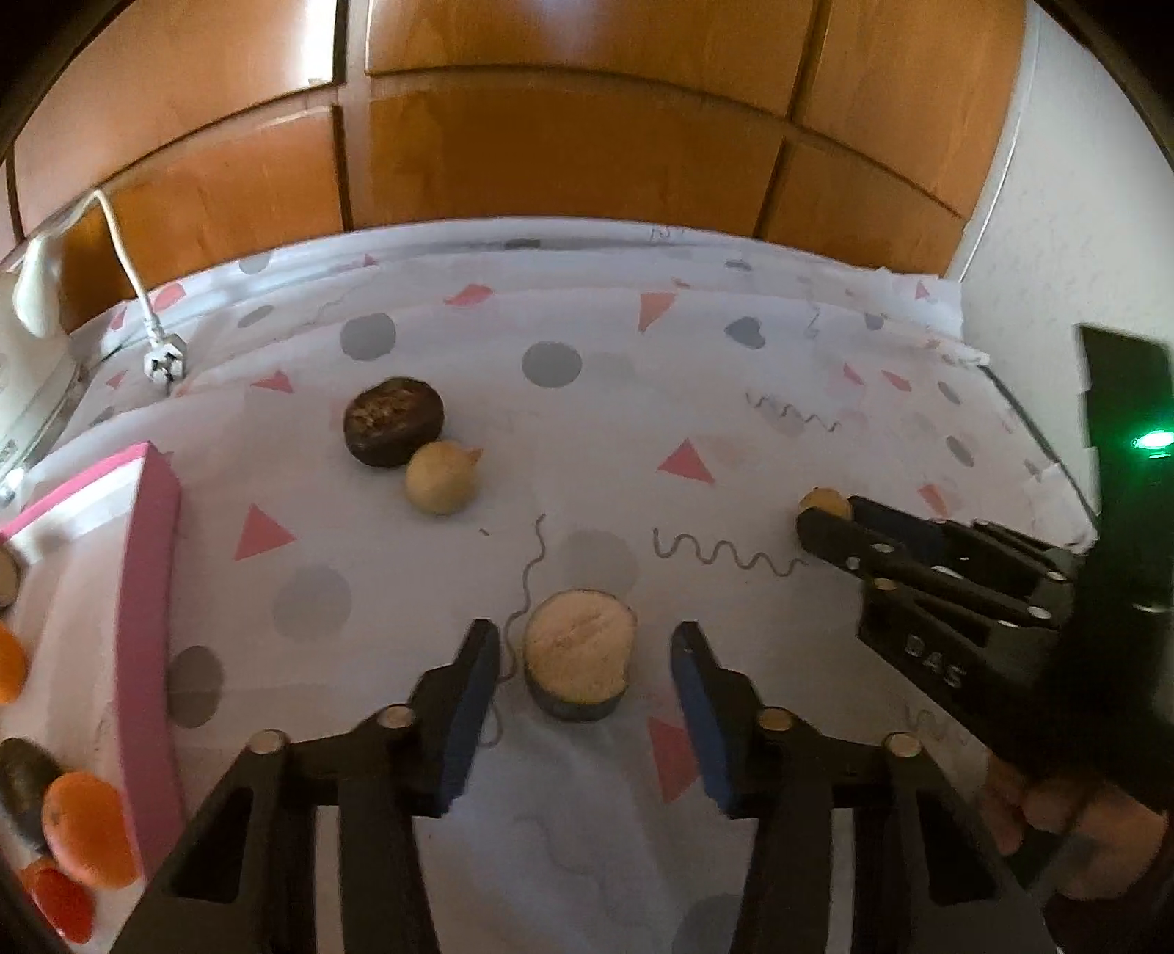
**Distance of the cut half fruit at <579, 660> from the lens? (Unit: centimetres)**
11.3 cm

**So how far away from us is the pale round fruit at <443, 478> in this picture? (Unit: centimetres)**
15.3 cm

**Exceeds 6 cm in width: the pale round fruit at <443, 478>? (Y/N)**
N

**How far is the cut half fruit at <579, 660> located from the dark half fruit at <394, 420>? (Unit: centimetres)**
11.6 cm

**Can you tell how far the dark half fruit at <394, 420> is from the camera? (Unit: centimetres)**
16.4 cm

